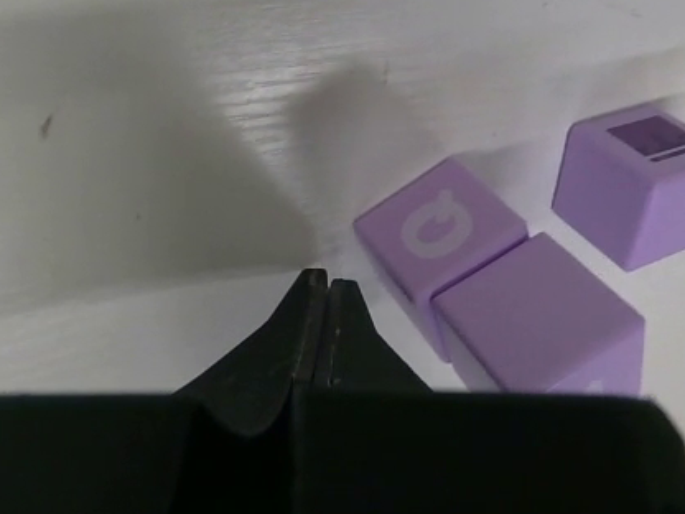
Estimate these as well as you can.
**Question:** From the camera's point of view, is the point at x=638, y=452 or the point at x=424, y=350 farther away?
**Answer:** The point at x=424, y=350

**Question:** The point at x=613, y=66 and the point at x=363, y=348: which one is nearer to the camera?
**Answer:** The point at x=363, y=348

**Question:** Estimate the real-world distance between the point at x=424, y=350 and the point at x=382, y=4. A rough figure will do. Write numbers in words.
**Answer:** Four inches

**Question:** distance from the point at x=613, y=66 to the point at x=440, y=252? A rough figure will do. Write numbers in words.
**Answer:** Three inches

**Question:** Measured from the camera, is the point at x=382, y=4 farther than the point at x=529, y=51?
**Answer:** No

